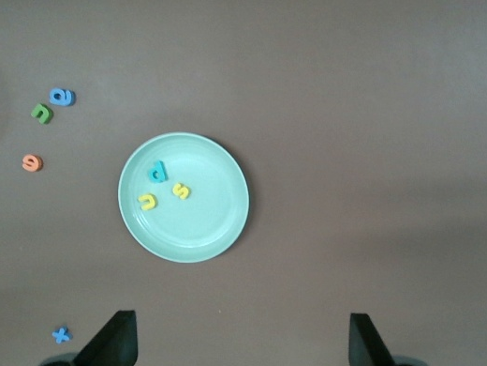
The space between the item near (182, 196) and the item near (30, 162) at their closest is 133mm.
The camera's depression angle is 79°.
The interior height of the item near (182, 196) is 19mm.
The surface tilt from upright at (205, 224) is 88°.
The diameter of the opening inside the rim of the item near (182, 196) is 188mm.
